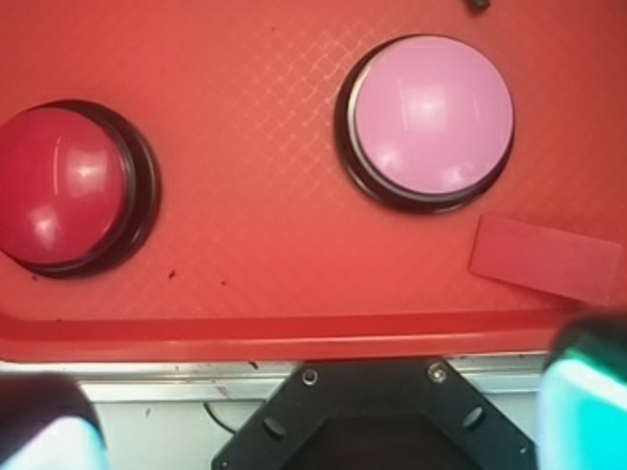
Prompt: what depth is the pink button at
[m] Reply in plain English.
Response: The range from the camera to the pink button is 0.264 metres.

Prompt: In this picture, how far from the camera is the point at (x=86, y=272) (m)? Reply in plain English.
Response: Looking through the camera, the point at (x=86, y=272) is about 0.290 metres away.

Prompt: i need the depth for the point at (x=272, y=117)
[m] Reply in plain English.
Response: From the lens, the point at (x=272, y=117) is about 0.296 metres away.

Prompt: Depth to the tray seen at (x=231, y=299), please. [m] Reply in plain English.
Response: From where the picture was taken, the tray seen at (x=231, y=299) is about 0.295 metres away.

